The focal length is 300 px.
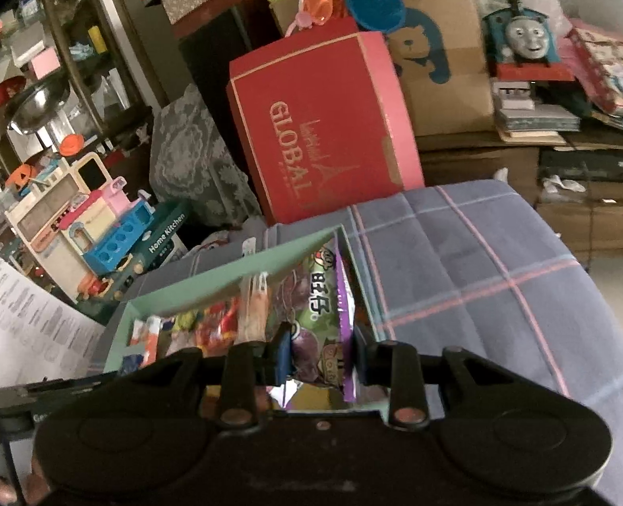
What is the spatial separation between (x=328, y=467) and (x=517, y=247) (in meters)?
0.380

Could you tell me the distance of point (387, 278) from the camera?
1.175 feet

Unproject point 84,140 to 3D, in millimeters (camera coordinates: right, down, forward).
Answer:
(-909, -451, 859)

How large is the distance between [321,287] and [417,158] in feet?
1.563

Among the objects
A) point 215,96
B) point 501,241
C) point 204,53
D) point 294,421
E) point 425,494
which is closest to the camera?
point 425,494

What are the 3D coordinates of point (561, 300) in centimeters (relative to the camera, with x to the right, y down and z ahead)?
(27.7, 5.2, 23.8)

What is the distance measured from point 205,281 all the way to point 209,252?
0.155 metres

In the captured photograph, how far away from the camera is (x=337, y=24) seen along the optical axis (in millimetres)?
433

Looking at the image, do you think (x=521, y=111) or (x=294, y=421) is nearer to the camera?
(x=294, y=421)

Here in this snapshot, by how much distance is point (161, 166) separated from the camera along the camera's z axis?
104.2 cm

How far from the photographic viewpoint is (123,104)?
1011 mm

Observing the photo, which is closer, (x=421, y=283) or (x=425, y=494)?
(x=425, y=494)

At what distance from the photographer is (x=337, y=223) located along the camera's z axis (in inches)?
18.93

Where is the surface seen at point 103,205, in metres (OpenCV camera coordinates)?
(-0.714, -0.166, 0.824)

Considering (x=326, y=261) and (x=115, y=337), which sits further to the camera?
(x=115, y=337)

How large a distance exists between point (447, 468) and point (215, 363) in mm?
73

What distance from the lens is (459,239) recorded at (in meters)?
0.359

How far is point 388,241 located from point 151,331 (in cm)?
37.5

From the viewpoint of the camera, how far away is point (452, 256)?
1.120 ft

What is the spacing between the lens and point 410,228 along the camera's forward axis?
41.0 cm

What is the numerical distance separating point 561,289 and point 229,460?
0.363 m

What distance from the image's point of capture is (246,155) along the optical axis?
60.5 centimetres

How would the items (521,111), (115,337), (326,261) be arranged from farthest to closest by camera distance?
1. (521,111)
2. (115,337)
3. (326,261)
